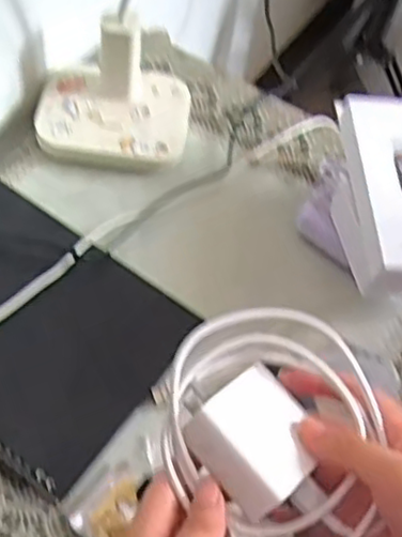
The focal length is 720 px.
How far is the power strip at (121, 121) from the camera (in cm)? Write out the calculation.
Edge pixels: (35, 109), (189, 125)
Actual size ≈ 14.6 cm
Apparent size = √((189 − 35)² + (125 − 109)²) = 155 px
Depth = focal length × actual size / apparent size = 720 × 14.6 / 155 = 67.8 cm
